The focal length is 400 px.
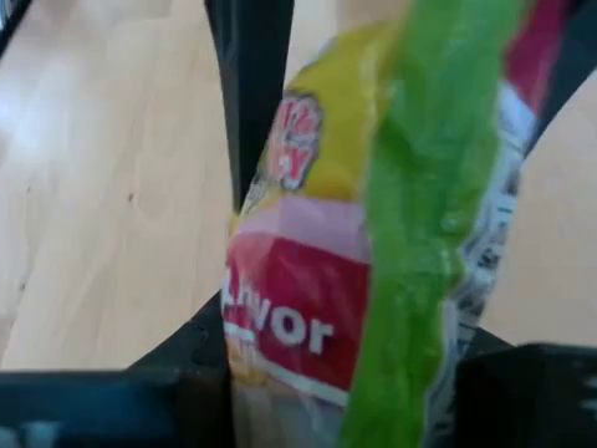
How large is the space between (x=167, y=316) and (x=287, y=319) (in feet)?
0.491

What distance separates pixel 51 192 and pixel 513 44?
0.823 ft

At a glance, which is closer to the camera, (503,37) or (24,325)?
(503,37)

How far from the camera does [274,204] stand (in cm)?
6.7

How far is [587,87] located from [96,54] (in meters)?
0.341

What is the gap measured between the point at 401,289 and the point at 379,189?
0.56 inches

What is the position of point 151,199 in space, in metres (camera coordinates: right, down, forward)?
(-0.086, -0.014, 0.231)

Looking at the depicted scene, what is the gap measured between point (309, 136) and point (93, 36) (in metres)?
0.329

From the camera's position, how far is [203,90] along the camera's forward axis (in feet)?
0.911

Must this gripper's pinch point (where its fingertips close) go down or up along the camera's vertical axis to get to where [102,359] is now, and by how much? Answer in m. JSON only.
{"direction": "down", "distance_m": 0.046}

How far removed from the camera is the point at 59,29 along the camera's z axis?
32.1cm

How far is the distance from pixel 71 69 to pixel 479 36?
1.053ft

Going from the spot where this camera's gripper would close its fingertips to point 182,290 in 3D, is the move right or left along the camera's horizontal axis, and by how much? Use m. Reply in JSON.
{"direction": "left", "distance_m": 0.059}

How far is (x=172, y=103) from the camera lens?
27.1cm

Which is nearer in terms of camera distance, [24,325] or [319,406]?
[319,406]

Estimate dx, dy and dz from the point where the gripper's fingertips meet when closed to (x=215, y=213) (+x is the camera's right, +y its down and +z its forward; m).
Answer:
(-0.046, -0.024, 0.116)

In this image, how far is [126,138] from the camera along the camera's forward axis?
10.07 inches

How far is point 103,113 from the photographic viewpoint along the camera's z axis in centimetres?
26.8

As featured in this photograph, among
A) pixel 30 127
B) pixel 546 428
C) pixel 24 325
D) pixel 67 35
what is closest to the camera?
pixel 546 428

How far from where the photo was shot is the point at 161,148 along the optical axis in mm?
251

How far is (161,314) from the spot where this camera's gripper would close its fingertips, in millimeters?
112

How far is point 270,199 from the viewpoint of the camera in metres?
0.068

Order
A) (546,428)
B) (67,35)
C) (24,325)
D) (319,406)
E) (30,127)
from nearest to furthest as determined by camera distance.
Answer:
(546,428)
(319,406)
(24,325)
(30,127)
(67,35)

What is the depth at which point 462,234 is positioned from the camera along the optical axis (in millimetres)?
61

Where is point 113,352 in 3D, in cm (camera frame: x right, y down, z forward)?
(-8.8, 6.1, 18.6)

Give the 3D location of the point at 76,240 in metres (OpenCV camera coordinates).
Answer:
(-0.125, 0.009, 0.217)

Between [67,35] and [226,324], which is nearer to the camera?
[226,324]
